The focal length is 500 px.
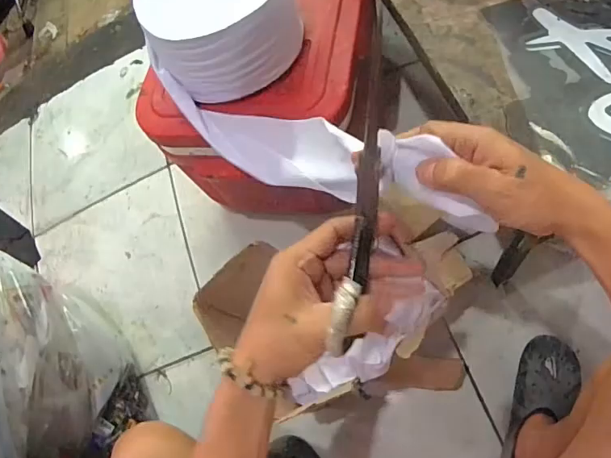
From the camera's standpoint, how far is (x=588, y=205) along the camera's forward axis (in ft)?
0.941

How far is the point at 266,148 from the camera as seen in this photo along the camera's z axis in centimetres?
57.6

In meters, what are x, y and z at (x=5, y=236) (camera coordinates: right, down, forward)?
(-0.760, 0.018, 1.079)

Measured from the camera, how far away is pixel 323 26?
0.680 meters

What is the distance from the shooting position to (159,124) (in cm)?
69.5

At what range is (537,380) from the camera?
2.266 ft

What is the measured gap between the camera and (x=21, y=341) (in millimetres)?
637

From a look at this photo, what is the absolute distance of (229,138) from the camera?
608mm

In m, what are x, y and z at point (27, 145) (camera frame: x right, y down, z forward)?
(-0.753, -0.212, 1.160)

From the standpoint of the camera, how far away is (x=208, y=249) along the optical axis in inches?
37.16

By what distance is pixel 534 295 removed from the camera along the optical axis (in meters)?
0.779
